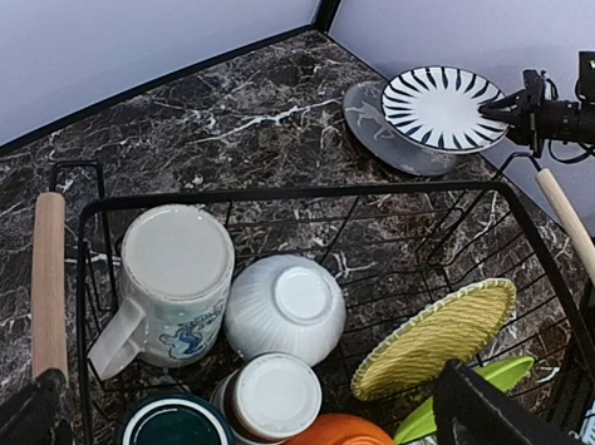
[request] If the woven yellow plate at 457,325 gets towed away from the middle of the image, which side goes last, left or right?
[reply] Left
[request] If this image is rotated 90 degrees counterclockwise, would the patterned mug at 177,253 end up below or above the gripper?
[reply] Below
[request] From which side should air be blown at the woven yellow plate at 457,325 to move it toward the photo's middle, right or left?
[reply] Right
